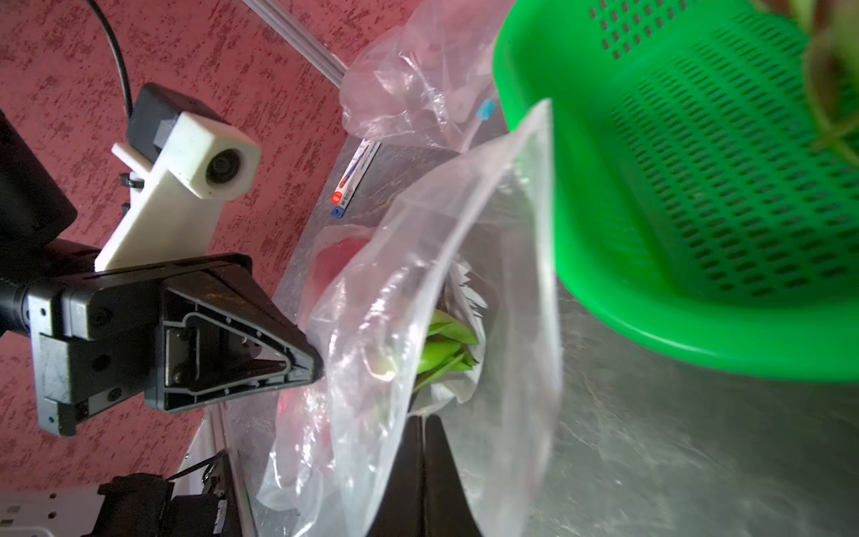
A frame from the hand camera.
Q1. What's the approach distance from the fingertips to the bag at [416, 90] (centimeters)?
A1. 31.4 centimeters

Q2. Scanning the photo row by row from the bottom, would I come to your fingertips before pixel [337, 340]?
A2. yes

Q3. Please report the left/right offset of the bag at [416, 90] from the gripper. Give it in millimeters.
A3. 12 millimeters to the left

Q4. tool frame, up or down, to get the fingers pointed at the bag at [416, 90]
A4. up

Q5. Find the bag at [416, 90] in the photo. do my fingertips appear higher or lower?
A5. lower

